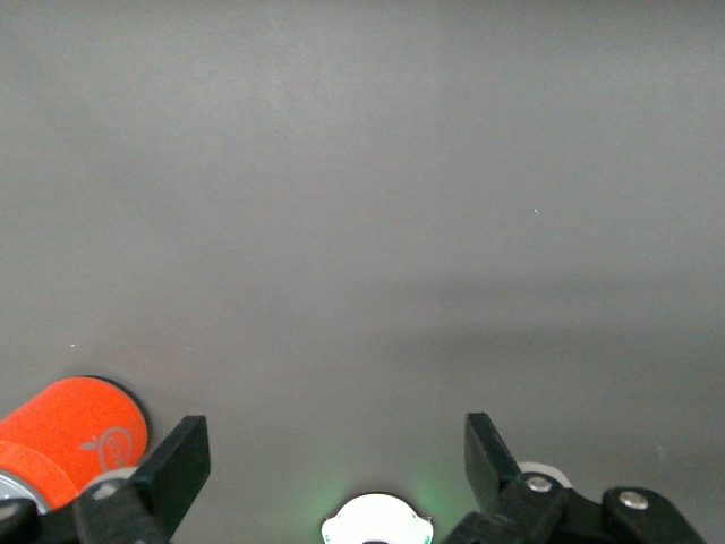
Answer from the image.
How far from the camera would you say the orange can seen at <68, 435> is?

57.6 centimeters

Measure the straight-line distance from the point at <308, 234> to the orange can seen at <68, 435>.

41.6 centimeters

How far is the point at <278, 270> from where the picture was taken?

63.8 centimeters

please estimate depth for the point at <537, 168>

58.8 centimeters

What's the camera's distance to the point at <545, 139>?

57.9 centimeters

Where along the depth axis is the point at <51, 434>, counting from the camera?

56.5 centimeters

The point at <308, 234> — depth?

62.3 centimeters

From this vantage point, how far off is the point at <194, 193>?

61.5 centimeters

